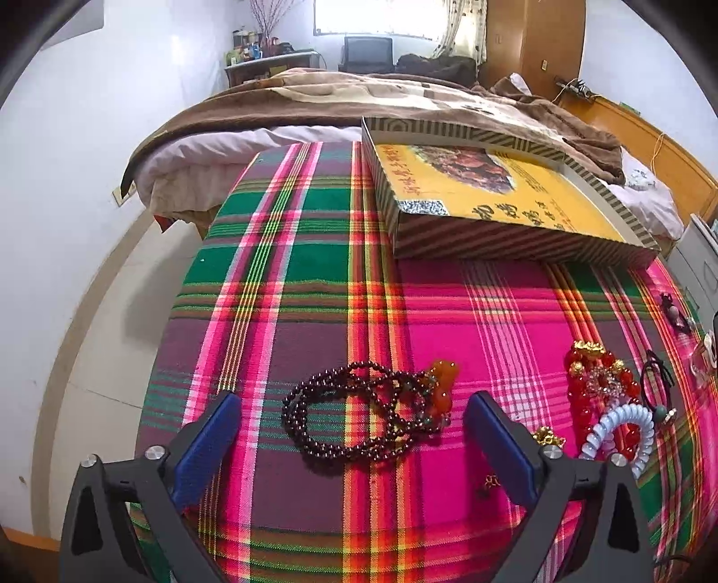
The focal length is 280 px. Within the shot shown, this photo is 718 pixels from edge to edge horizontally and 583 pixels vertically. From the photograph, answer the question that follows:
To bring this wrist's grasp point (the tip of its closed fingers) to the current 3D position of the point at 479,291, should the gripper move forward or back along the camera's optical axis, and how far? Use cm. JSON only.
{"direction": "forward", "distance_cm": 2.3}

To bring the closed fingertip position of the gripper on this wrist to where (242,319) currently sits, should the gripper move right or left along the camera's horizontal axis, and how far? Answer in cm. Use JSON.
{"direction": "left", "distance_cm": 6.0}

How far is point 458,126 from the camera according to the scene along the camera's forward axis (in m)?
0.281

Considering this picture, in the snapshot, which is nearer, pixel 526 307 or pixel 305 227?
pixel 526 307

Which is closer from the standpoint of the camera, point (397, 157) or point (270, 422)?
point (270, 422)

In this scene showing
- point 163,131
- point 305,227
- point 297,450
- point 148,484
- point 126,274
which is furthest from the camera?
point 126,274

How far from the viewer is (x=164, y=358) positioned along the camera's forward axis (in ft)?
0.403

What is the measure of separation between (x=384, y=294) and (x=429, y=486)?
0.329ft

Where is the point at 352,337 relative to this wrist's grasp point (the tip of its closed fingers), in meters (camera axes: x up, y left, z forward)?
(0.023, 0.001, 0.004)

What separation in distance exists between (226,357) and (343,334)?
0.060 metres

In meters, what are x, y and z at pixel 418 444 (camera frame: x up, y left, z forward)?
(-0.054, -0.026, 0.104)

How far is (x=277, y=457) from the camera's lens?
0.325ft

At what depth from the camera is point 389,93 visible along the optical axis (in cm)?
72.1

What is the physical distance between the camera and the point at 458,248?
0.159 meters

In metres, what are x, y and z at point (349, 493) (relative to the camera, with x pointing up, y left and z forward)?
(-0.070, 0.002, 0.092)

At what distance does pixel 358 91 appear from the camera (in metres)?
0.669

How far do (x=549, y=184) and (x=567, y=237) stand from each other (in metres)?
0.189

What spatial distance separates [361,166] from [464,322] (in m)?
0.199

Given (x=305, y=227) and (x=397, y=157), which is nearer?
(x=305, y=227)

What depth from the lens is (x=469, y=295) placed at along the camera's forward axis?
0.151 metres

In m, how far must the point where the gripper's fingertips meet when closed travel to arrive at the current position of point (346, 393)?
0.014

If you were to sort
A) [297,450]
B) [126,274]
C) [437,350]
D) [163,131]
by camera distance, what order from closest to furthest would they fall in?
[297,450], [437,350], [163,131], [126,274]

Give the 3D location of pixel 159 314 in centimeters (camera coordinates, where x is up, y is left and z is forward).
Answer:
(-0.2, 66.7, 76.4)

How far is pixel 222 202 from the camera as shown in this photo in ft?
1.623

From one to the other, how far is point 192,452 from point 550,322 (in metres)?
0.190

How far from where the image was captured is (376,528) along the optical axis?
0.271ft

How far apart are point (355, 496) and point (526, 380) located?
100mm
